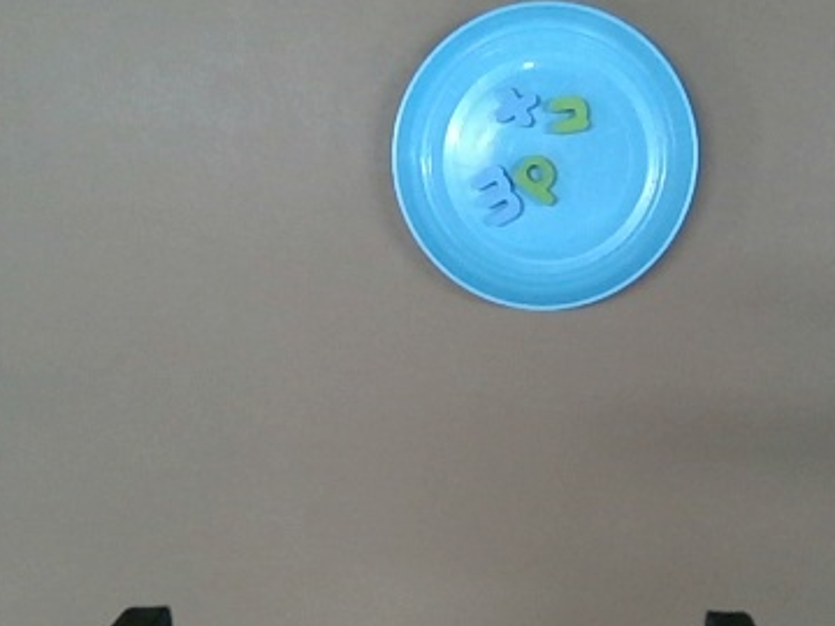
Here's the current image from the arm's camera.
Query: 5 inches wide hole, the blue plate pass or not
Reply YES or NO.
Result: NO
